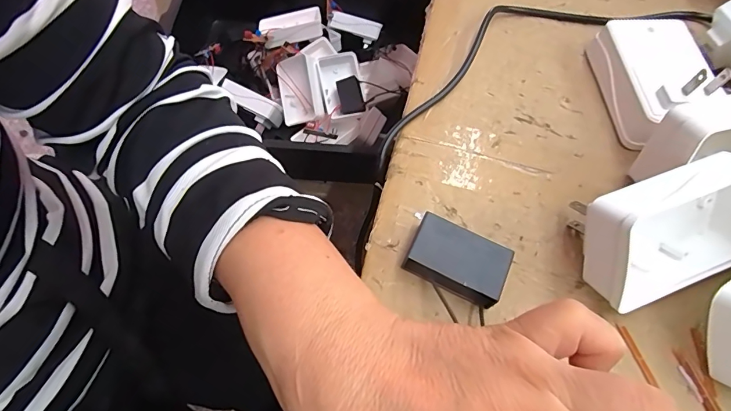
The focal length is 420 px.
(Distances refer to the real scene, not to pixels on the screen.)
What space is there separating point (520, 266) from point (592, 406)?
109mm

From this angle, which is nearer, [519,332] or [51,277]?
[519,332]

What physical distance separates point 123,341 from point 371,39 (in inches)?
22.05

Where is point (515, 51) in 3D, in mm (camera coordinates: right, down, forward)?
(105, -108, 300)

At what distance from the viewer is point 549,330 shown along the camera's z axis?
149 mm

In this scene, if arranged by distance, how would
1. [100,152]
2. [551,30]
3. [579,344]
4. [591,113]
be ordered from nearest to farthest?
[579,344]
[100,152]
[591,113]
[551,30]

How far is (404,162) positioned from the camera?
0.835 ft

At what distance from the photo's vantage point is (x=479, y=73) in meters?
0.290

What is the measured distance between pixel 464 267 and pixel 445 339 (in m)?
0.061

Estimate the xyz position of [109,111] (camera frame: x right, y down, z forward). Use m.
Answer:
(-0.134, -0.049, 0.212)

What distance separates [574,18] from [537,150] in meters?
0.128

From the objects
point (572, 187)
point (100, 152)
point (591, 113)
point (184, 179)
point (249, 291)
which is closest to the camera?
point (249, 291)

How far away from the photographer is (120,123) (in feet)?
0.710

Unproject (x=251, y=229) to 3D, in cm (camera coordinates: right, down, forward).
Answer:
(-5.0, 1.0, 18.3)

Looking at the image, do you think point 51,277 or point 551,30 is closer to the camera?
point 51,277

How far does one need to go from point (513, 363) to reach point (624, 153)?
0.191 meters

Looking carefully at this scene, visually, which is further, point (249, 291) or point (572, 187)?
point (572, 187)

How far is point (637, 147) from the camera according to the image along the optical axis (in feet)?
0.882

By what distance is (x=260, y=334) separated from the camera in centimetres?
16.1

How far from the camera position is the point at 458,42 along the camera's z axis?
0.302 metres

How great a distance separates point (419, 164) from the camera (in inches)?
10.01

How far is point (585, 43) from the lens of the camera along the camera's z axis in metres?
0.308

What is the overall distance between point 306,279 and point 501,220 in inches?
4.98
